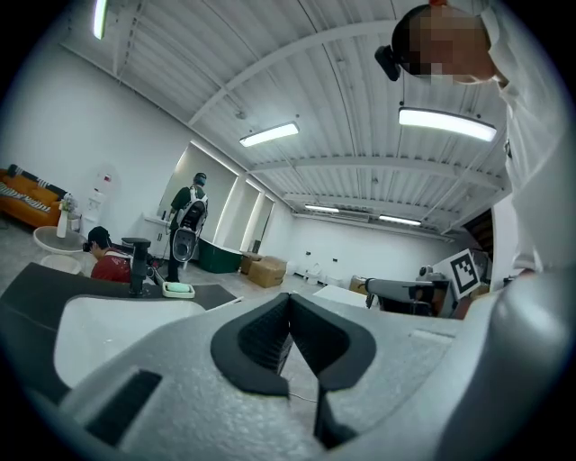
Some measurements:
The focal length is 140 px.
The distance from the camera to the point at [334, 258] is 15.6 feet.
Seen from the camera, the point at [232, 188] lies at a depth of 11.7 feet.
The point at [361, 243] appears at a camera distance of 14.6 feet.
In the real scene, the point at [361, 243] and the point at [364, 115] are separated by 13.2 feet, point to point.
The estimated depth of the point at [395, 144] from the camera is 5.1 feet.
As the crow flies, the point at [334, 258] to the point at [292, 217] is 7.6 feet.
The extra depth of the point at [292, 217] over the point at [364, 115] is 13.8 feet.
